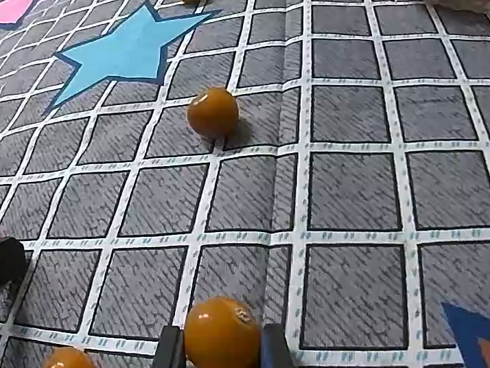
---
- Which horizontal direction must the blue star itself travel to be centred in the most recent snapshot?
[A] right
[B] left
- [A]
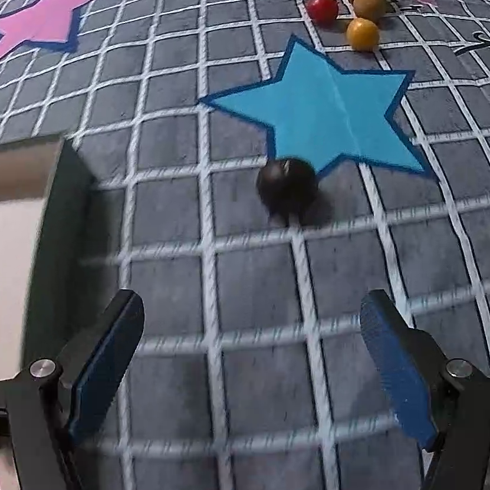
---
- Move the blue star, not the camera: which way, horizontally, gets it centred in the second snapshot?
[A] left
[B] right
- [A]
